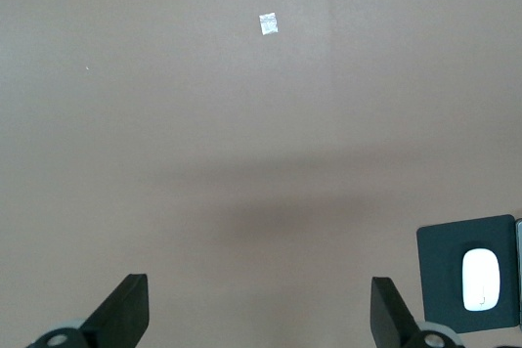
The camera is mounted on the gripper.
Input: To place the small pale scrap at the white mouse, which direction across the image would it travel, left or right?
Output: Right
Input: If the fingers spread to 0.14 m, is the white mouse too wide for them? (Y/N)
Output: N
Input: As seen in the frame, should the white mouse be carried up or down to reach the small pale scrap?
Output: Up
